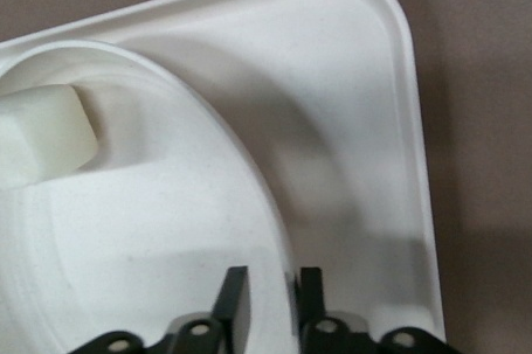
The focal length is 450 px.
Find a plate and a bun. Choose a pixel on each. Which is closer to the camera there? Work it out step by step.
Plate: at (102, 256), depth ≈ 22.5 cm
Bun: at (19, 138), depth ≈ 17.9 cm
Comparison: 17.9 < 22.5
Answer: bun
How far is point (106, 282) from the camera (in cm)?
22.5
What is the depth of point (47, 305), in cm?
24.3
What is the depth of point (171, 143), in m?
0.197
